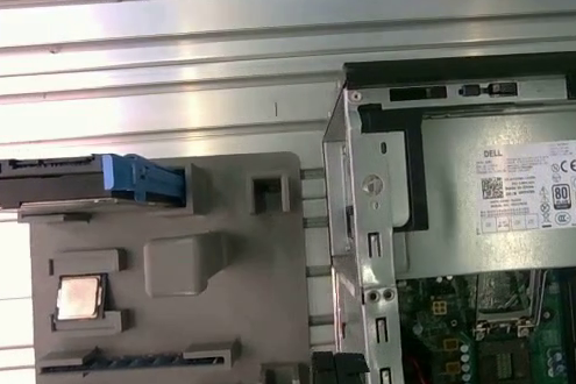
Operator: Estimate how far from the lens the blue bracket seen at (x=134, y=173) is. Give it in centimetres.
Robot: Depth: 22.8cm.
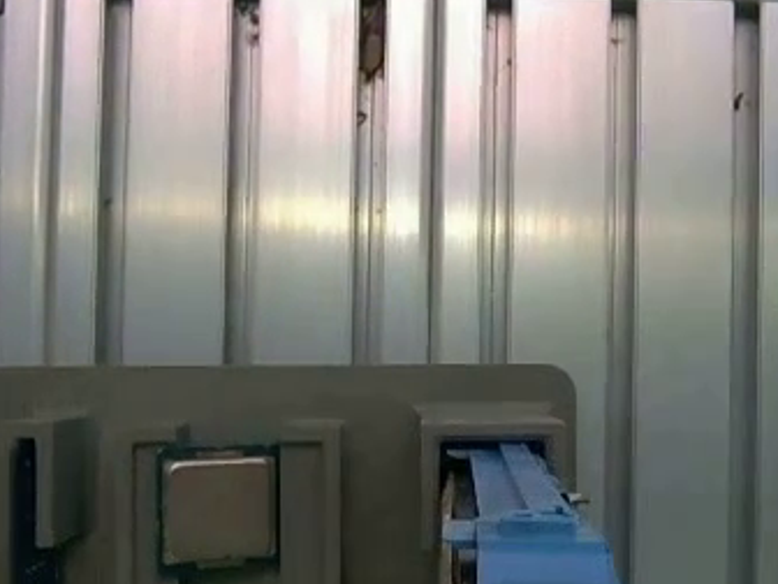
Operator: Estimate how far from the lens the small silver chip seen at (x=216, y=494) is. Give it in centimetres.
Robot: Depth: 26.7cm.
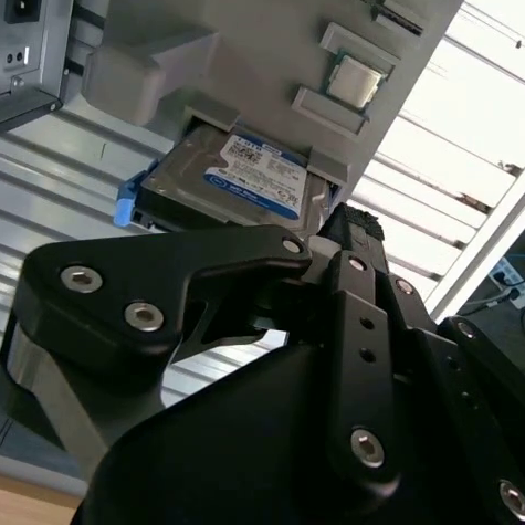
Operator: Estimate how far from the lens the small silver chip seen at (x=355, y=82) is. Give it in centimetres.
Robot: Depth: 31.4cm.
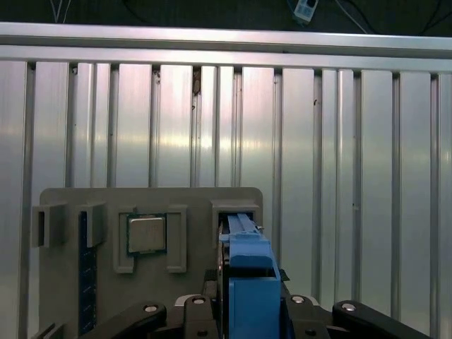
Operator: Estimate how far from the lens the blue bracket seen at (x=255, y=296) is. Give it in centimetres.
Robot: Depth: 11.0cm.
